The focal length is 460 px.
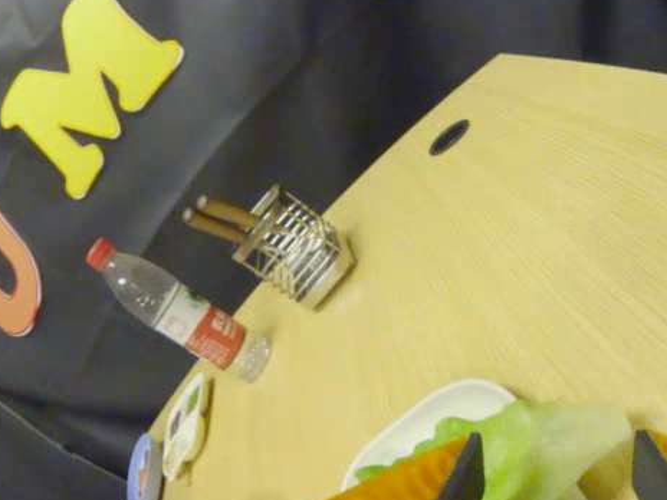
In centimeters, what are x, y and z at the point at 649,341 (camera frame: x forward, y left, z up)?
(15.5, -12.5, -4.6)

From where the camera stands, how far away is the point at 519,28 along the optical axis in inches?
26.84

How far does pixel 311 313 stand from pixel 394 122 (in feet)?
1.474

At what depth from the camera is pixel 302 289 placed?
1.522ft

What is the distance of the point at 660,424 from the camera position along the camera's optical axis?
128 mm

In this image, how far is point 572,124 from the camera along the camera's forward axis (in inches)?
12.06

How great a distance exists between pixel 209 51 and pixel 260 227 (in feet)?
1.542

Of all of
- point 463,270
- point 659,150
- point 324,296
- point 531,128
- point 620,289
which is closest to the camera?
point 620,289

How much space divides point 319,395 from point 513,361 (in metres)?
0.199

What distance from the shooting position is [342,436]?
30.8 cm

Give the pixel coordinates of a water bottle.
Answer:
(177,309)

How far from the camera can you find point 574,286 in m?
0.211

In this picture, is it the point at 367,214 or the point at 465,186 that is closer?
the point at 465,186

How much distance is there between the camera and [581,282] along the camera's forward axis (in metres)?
0.209

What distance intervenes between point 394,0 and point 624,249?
2.207ft

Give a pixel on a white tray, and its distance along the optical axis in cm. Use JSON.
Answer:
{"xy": [410, 423], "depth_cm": 23.9}

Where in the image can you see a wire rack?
[296,244]

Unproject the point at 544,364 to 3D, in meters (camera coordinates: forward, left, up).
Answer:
(0.198, -0.096, -0.064)

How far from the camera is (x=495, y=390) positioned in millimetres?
194

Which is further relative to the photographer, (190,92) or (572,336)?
(190,92)
